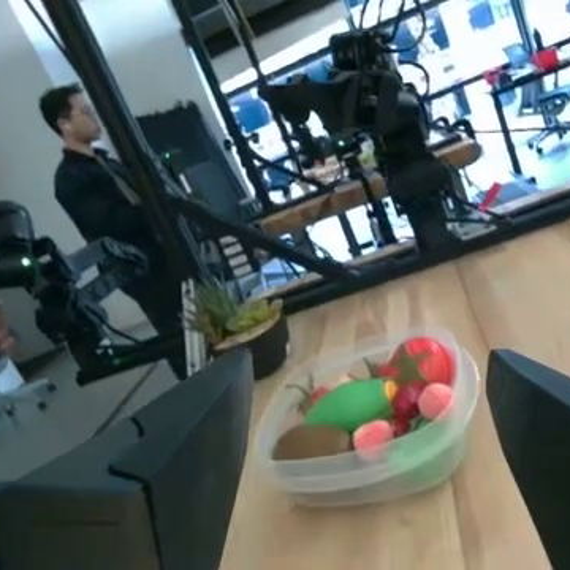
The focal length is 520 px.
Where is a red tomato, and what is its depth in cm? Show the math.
Location: (423, 353)
Edge pixels: (395, 353), (454, 364)
Span in pixels = sqrt((454 - 395)**2 + (364 - 353)**2) = 60 px
Actual span ~ 4.8 cm
Depth = focal length * actual span / span in pixels = 520 * 4.8 / 60 = 41.6 cm
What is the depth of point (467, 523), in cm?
31.0
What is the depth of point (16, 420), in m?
3.254
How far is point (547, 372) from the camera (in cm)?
9.3
